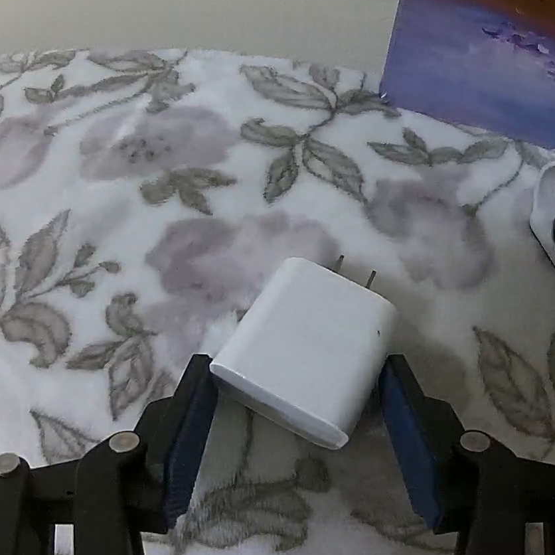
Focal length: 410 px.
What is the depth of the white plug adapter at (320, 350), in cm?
10.8
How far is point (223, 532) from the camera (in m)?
0.099
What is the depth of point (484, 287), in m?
0.151
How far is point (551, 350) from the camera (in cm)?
13.8
